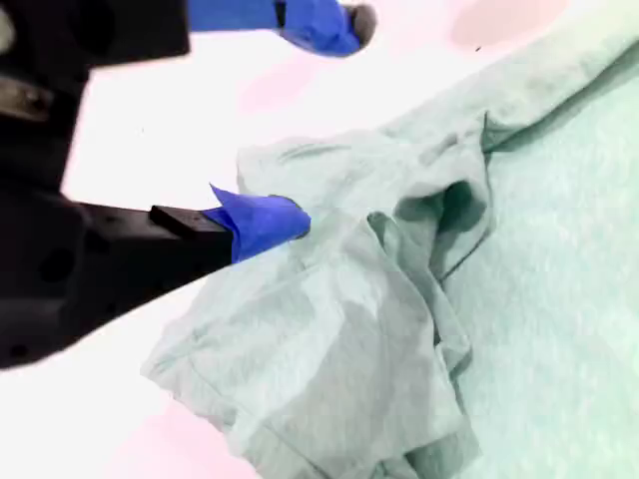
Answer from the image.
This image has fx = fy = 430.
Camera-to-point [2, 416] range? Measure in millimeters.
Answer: 290
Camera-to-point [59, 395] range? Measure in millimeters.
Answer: 249
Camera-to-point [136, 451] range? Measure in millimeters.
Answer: 187
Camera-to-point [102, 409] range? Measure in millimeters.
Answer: 216
